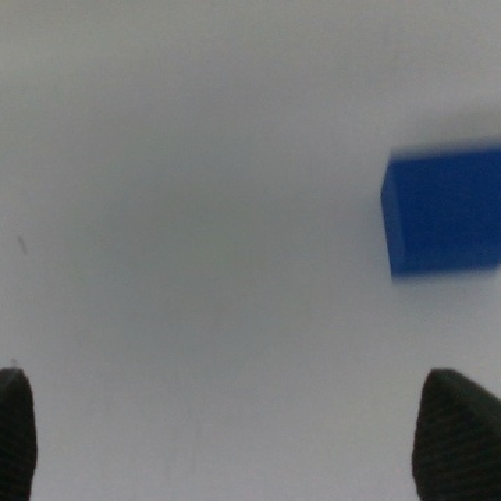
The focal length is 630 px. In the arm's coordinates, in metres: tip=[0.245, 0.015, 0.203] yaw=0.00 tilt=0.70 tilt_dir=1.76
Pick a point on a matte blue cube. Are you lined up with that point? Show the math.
Matte blue cube: at (451, 210)
Spot straight below the gripper: (272, 455)
Gap right in the picture ~ 0.086 m
Gap up in the picture ~ 0.103 m
Picture right, in the arm's axes = (cos(yaw), sin(yaw)) = (cos(0.00), sin(0.00)) = (1.000, 0.000)
Picture up, in the arm's axes = (-sin(yaw), cos(yaw)) = (0.000, 1.000)
Move = gap right * picture right + gap up * picture up = 0.086 * (1.000, 0.000) + 0.103 * (0.000, 1.000) = (0.086, 0.103) m
New position = tip + move = (0.245, 0.015) + (0.086, 0.103) = (0.331, 0.118) m
Length of the move = sqrt(0.086**2 + 0.103**2) = 0.134 m
Lined up (within 0.02 m)? 0.134 >= 0.02, so no
